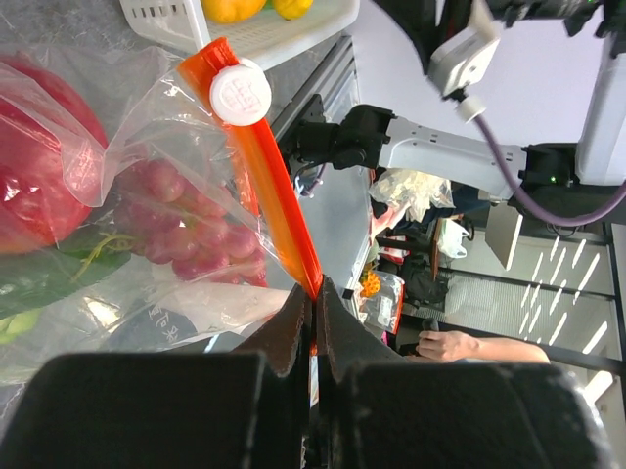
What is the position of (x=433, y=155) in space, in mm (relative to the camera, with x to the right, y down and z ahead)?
(157, -110, 522)

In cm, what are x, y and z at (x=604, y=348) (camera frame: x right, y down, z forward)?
(268.2, 105.1, 354.6)

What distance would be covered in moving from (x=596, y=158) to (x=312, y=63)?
43.7 centimetres

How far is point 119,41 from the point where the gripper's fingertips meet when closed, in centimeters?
28.9

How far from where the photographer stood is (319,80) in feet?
2.179

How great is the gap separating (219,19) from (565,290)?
4.284m

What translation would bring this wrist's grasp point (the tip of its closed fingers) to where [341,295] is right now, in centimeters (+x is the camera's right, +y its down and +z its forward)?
(5.9, 12.8, 79.9)

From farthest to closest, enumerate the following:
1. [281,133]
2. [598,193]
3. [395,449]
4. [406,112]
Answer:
[406,112]
[281,133]
[598,193]
[395,449]

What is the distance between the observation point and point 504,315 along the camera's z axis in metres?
3.882

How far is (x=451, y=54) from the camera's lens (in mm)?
317

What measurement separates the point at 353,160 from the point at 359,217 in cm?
45.3

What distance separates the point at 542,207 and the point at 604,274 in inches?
157.26

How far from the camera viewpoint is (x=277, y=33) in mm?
378

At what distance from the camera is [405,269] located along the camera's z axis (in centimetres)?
394.7

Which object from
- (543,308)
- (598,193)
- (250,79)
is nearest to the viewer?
(250,79)

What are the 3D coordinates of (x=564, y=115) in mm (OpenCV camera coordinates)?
(473, -232, 728)

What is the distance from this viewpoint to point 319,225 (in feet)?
2.497

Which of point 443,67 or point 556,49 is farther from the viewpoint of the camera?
point 556,49

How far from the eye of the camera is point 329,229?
81.6 centimetres

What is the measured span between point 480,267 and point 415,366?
4310 millimetres

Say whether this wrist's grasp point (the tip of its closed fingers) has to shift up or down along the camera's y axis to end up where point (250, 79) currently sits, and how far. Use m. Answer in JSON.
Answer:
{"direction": "up", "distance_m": 0.061}

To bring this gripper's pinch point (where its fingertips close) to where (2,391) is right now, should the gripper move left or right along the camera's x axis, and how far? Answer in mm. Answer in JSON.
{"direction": "left", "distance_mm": 220}

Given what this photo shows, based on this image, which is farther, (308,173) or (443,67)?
(308,173)

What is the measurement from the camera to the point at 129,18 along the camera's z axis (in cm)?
30.4

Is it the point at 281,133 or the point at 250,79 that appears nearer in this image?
the point at 250,79

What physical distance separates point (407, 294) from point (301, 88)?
3602mm

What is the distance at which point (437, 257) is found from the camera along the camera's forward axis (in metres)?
3.224
